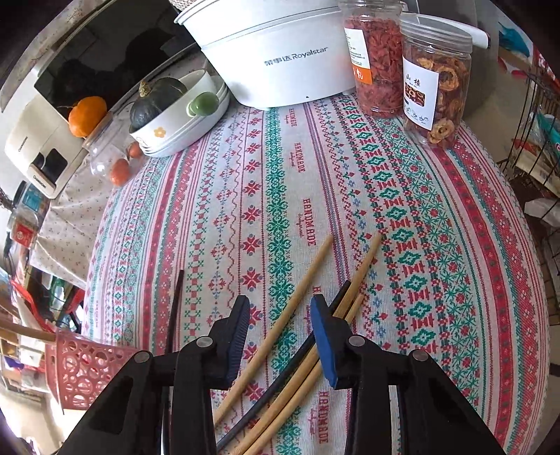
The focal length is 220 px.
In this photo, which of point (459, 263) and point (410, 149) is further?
point (410, 149)

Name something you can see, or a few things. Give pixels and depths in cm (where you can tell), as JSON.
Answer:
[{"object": "orange", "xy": [88, 116]}, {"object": "green squash", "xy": [168, 102], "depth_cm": 21.3}, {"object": "loose chopsticks", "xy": [287, 315], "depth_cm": 13.6}, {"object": "white pot", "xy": [280, 53]}]

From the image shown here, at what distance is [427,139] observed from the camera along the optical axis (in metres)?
0.143

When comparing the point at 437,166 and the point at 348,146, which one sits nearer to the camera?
the point at 437,166

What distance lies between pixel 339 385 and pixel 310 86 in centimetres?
25.3

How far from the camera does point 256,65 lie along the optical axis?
0.538 feet

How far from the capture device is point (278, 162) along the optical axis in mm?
195

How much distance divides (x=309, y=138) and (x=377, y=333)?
0.183 m

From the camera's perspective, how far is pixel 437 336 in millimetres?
99

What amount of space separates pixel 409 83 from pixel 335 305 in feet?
0.585

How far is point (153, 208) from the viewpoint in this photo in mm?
240

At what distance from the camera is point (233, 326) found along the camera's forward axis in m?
0.089

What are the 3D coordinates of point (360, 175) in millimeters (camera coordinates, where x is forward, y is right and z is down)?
(162, 65, -58)

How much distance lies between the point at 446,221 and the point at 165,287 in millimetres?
248

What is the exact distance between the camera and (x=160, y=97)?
0.205 meters

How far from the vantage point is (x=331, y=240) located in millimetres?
149

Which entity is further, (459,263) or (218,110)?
(218,110)

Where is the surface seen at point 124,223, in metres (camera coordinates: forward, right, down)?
(0.260, -0.237, -0.034)
